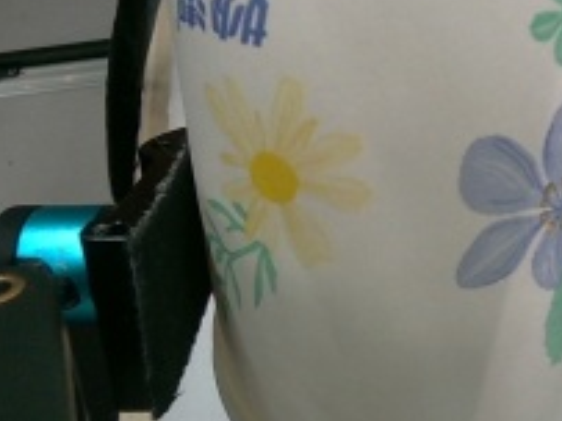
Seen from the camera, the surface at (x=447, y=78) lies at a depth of 0.062 m.
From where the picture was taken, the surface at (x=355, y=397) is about 0.082 m away.
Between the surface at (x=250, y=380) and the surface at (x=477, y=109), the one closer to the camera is the surface at (x=477, y=109).
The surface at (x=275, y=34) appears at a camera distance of 0.066 m.
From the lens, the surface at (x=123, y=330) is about 0.079 m away.
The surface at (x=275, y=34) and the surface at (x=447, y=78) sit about 0.019 m from each other.
